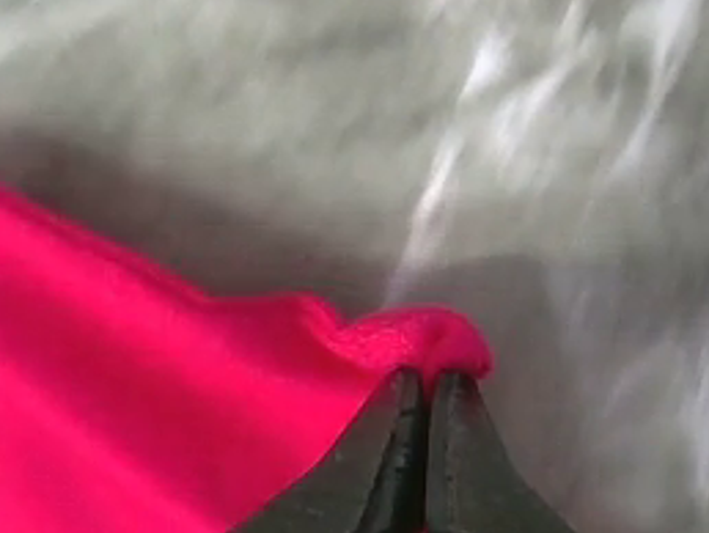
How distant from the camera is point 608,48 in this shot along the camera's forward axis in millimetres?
146

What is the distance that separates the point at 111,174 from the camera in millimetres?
167

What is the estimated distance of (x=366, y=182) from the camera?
160 mm

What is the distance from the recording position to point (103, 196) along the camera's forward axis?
169 millimetres

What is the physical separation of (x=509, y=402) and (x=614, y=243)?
0.031 meters

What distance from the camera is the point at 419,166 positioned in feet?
0.516

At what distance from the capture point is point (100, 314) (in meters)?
0.176

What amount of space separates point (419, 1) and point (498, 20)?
0.037 ft

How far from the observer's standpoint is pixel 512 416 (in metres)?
0.170

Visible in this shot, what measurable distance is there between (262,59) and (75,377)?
0.202 ft

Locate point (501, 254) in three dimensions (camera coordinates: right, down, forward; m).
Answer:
(0.022, -0.002, 0.160)

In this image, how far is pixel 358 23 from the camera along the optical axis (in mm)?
151

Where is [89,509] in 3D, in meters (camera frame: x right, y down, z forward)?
(-0.045, 0.041, 0.189)

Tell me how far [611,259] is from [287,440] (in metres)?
0.059

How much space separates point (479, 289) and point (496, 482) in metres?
0.063

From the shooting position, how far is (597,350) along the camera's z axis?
163 millimetres

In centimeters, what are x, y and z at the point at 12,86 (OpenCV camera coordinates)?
(-5.0, -2.7, 16.5)
